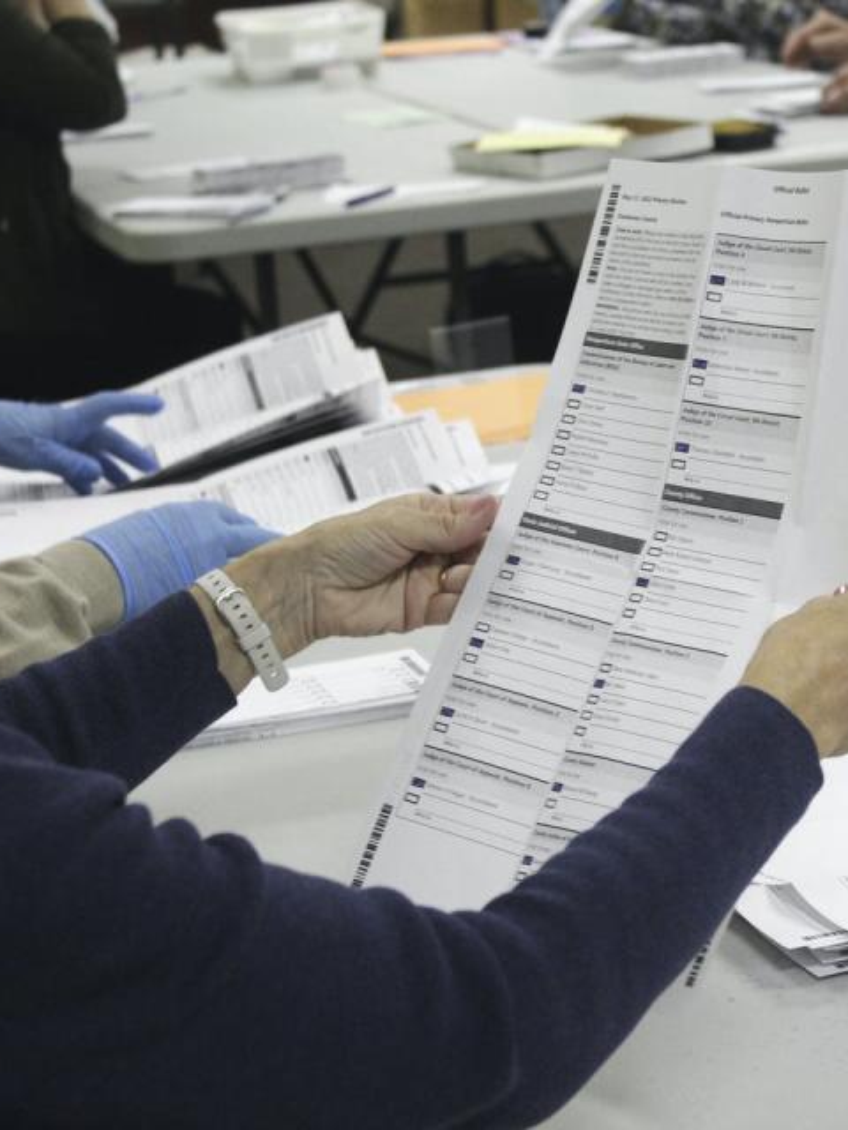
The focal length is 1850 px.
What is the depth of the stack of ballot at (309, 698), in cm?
135.8
